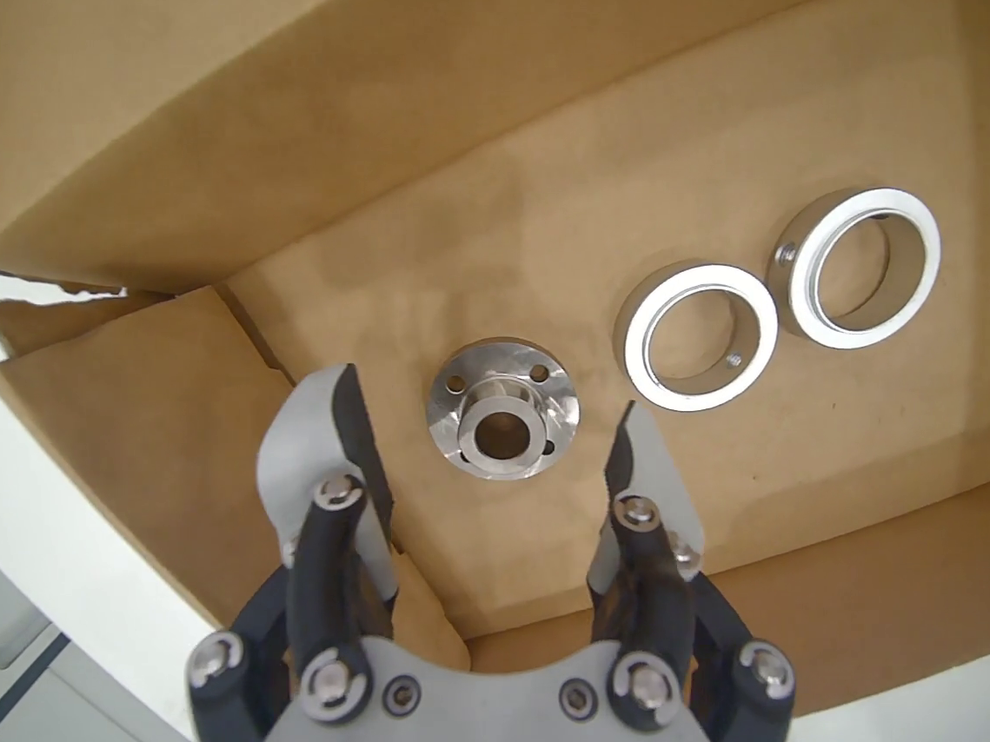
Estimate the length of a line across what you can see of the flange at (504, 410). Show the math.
Actual size ≈ 5.3 cm
Edges: (440, 371), (565, 448)
Size in the image = √((565 - 440)² + (448 - 371)²) = 147 px
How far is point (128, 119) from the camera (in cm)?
6.9
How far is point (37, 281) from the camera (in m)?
0.099
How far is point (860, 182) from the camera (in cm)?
12.3
